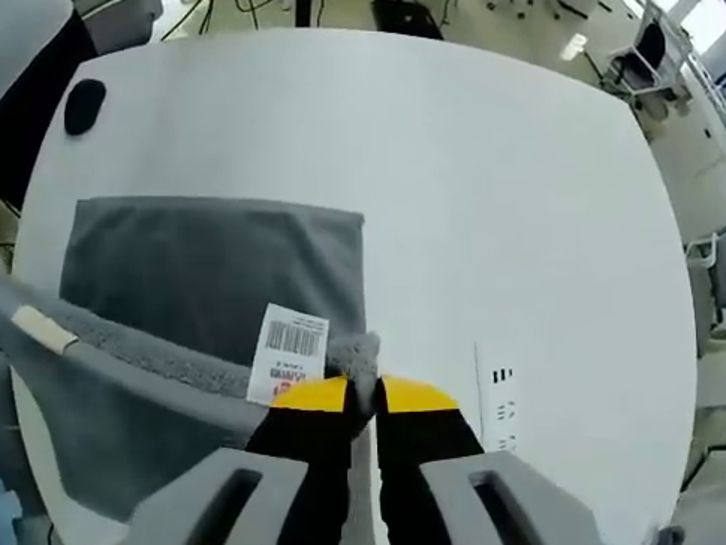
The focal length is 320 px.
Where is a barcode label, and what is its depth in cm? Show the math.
Position in the image: (286, 337)
Edge pixels: (267, 333), (316, 344)
Span in pixels = sqrt((316 - 267)**2 + (344 - 333)**2) = 50 px
True span ~ 2.2 cm
Depth = focal length * true span / span in pixels = 320 * 2.2 / 50 = 14.1 cm
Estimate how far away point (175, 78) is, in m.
0.33
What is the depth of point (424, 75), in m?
0.39
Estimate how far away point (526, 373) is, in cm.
28.4
